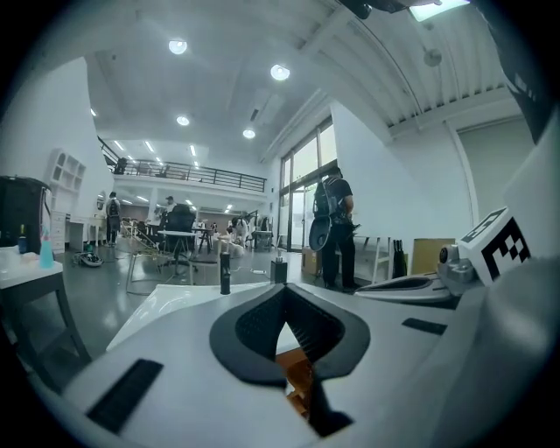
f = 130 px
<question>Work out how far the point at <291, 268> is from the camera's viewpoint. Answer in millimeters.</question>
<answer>2746</answer>
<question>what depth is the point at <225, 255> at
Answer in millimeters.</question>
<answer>512</answer>
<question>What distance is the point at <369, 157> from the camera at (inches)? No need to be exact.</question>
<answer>86</answer>
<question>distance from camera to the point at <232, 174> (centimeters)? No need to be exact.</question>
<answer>594</answer>
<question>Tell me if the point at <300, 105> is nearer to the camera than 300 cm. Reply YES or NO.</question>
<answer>NO.</answer>
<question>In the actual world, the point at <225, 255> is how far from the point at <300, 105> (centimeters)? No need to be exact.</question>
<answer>536</answer>
